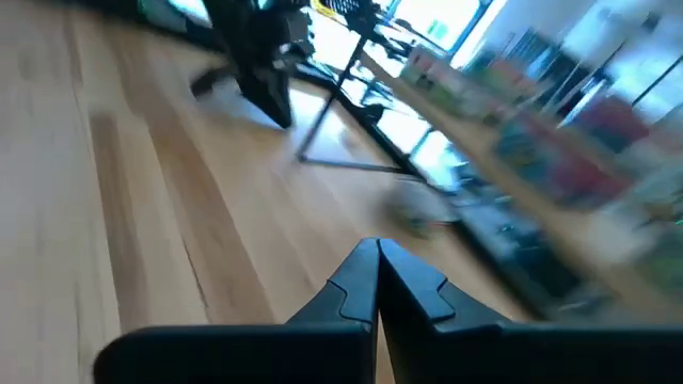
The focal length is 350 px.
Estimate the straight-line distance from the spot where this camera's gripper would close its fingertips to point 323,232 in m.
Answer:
0.232

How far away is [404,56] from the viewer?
330 mm

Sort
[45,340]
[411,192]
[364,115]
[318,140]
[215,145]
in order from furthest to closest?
[364,115], [318,140], [411,192], [215,145], [45,340]

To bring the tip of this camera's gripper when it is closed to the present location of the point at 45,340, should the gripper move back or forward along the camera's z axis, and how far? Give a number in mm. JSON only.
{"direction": "forward", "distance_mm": 52}

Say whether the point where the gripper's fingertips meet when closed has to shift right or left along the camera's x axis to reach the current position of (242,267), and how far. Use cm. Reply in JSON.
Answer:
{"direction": "left", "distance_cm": 8.9}

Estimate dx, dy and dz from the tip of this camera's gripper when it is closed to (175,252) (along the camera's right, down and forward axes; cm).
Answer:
(-12.9, 2.2, 12.5)

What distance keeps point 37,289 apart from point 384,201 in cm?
35.0

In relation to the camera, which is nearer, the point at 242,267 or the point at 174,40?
the point at 242,267

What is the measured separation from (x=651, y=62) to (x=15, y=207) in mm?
3405

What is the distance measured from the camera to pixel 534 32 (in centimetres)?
256.8

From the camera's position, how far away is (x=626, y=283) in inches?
7.97

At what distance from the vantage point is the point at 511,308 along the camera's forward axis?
408mm

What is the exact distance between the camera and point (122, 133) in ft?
0.972

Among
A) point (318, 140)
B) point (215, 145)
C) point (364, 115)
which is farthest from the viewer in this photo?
point (364, 115)

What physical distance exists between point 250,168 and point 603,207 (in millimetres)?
302

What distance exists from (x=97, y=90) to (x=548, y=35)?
118.80 inches

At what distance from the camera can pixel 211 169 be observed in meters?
0.323

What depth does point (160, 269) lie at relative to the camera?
21.9cm

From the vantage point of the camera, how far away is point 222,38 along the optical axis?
15.86 inches

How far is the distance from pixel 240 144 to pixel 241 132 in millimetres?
28

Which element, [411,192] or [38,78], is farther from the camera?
[411,192]

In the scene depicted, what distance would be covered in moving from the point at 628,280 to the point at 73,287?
315 millimetres

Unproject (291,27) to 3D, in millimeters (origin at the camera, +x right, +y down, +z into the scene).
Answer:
(-66, -191, 396)

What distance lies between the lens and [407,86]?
1.050 feet

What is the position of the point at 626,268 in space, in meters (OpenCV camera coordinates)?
(0.170, 0.046, 0.210)

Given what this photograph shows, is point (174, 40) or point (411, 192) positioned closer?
point (411, 192)

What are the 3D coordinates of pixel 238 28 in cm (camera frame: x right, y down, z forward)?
(-12.6, -18.8, 39.2)
